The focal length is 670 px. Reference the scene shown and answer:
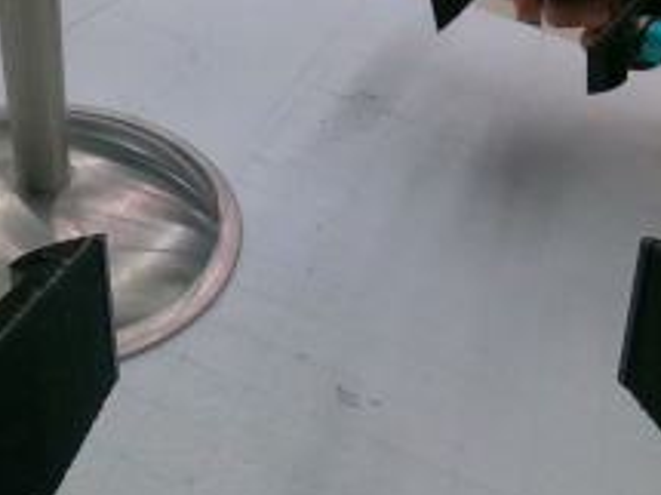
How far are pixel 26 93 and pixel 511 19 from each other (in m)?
0.428

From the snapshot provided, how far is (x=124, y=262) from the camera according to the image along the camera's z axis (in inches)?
9.51

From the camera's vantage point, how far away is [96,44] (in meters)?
0.352

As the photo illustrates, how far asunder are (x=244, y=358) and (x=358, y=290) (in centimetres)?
5.8

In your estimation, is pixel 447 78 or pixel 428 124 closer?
pixel 428 124

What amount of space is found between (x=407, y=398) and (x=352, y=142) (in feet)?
0.495

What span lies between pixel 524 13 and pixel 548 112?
9.0 cm

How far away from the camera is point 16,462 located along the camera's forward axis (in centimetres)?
7.5

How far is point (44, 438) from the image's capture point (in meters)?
0.081

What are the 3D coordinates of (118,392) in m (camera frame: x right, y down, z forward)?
(-0.066, 0.045, 0.207)

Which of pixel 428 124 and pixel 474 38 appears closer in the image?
pixel 428 124

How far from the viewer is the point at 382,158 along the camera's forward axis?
334 mm

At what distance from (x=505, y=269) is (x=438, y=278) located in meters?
0.035

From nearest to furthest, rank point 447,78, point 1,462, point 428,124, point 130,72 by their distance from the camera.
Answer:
point 1,462, point 130,72, point 428,124, point 447,78

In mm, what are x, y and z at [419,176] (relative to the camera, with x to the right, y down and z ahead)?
(43, -35, 329)

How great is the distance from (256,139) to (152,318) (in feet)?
0.408

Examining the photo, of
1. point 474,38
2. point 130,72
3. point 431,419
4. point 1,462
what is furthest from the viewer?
point 474,38

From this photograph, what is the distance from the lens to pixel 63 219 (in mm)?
246

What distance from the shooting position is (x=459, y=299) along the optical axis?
273 mm

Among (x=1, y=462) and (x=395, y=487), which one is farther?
(x=395, y=487)

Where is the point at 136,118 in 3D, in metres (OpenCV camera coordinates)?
(-0.090, -0.060, 0.304)

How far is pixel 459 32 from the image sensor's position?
47.0cm

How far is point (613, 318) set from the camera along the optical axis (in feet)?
0.939
